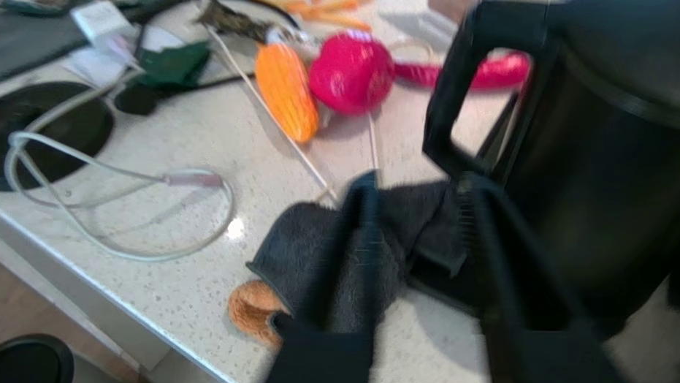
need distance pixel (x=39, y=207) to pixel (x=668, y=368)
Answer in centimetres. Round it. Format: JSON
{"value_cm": 52}
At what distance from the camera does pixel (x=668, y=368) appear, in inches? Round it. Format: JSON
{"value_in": 12}
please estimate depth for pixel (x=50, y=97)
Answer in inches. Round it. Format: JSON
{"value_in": 20}
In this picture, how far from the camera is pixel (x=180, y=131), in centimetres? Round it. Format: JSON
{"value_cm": 49}
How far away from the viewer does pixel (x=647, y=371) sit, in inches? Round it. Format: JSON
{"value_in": 12}
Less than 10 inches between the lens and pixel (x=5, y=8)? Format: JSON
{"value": false}
